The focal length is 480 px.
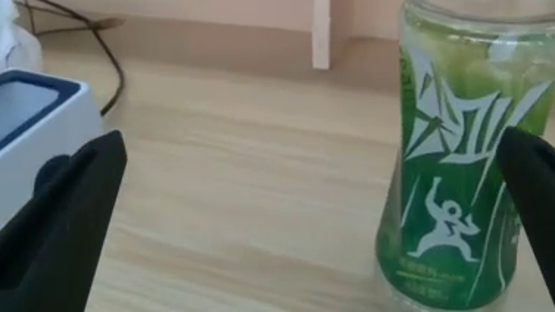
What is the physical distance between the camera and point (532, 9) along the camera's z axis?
14.2cm

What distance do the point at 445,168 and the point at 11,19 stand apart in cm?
47.3

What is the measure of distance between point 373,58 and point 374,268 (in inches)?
11.56

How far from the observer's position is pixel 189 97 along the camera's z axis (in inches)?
18.81

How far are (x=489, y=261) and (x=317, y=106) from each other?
25.8 centimetres

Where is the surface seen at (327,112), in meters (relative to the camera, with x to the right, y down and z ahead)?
(0.044, -0.038, 0.434)

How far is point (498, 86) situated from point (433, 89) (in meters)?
0.021

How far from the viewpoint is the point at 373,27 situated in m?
0.565

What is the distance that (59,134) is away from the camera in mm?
336

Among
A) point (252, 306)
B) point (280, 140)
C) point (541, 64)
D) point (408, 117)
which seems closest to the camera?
point (541, 64)

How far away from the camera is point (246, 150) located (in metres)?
0.394

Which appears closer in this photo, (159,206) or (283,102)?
(159,206)

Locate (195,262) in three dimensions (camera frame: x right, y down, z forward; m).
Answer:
(-0.051, 0.066, 0.298)

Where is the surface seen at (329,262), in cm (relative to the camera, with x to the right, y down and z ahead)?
(3.1, 6.5, 29.1)

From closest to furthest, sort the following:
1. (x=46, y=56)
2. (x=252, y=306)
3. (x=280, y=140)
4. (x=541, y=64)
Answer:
1. (x=541, y=64)
2. (x=252, y=306)
3. (x=280, y=140)
4. (x=46, y=56)

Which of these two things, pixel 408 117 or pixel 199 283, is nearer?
pixel 408 117

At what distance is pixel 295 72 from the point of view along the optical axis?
1.659 feet

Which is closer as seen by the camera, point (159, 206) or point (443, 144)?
point (443, 144)

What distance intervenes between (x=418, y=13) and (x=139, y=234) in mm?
234

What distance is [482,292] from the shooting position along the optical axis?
220 mm

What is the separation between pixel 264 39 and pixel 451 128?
0.442 metres

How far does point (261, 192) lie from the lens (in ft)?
1.148

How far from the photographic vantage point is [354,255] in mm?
295
